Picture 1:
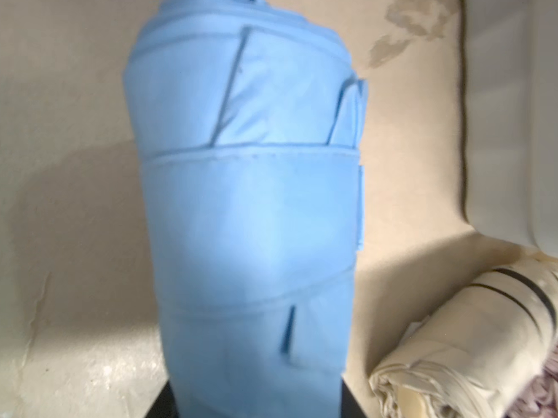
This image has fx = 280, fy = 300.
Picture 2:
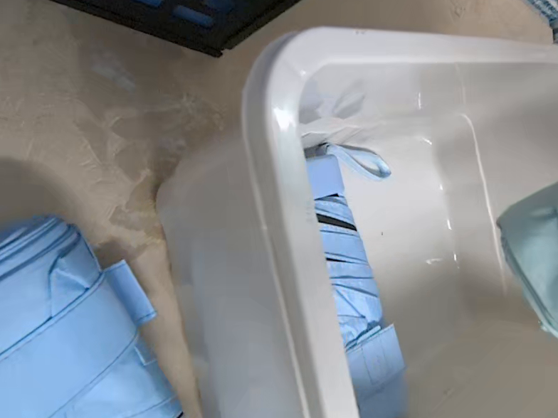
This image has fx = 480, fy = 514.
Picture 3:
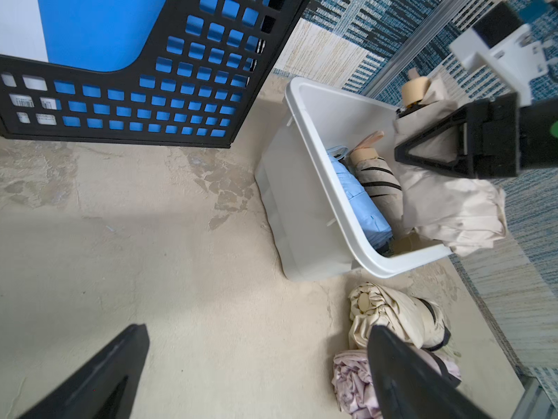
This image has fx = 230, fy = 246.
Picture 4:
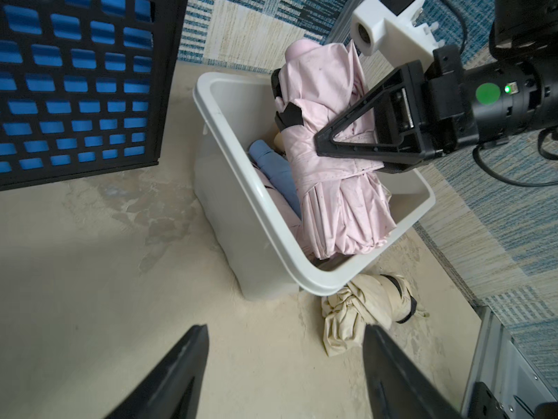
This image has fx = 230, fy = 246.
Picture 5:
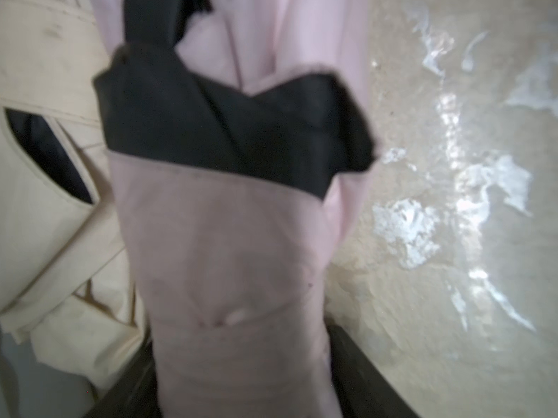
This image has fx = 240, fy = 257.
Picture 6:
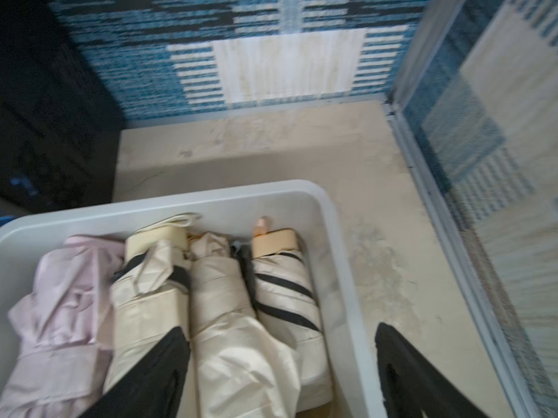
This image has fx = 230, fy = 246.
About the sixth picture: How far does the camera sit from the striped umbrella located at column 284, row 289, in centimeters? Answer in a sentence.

The striped umbrella located at column 284, row 289 sits 24.0cm from the camera.

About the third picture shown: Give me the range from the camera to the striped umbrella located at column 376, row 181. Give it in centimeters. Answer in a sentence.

The striped umbrella located at column 376, row 181 sits 40.1cm from the camera.

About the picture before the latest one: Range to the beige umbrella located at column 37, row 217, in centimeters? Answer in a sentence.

Relative to the camera, the beige umbrella located at column 37, row 217 sits at a depth of 5.7cm.

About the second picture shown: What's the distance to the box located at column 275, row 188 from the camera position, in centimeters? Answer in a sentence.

The z-distance from the camera to the box located at column 275, row 188 is 13.5cm.

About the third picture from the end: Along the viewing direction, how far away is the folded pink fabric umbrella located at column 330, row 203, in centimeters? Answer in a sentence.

The camera sees the folded pink fabric umbrella located at column 330, row 203 at a depth of 19.0cm.

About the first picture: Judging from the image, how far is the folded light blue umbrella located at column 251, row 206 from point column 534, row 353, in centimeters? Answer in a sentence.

In the real scene, the folded light blue umbrella located at column 251, row 206 and point column 534, row 353 are separated by 17.7cm, point to point.

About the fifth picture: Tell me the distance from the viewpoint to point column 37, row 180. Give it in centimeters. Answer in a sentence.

From where the picture was taken, point column 37, row 180 is about 5.6cm away.

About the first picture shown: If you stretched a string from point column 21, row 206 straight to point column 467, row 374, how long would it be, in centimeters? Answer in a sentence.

The vector from point column 21, row 206 to point column 467, row 374 has a length of 19.8cm.

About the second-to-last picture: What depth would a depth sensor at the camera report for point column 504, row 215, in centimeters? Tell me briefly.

Point column 504, row 215 sits 8.5cm from the camera.

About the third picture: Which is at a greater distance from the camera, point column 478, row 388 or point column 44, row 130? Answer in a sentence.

For point column 478, row 388 versus point column 44, row 130, the deeper object is point column 478, row 388.

